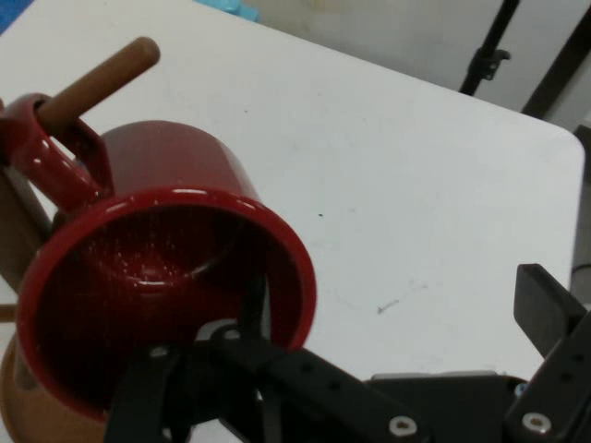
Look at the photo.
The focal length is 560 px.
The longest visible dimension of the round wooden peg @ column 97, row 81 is 0.05 metres.
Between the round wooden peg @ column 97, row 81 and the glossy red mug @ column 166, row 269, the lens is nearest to the round wooden peg.
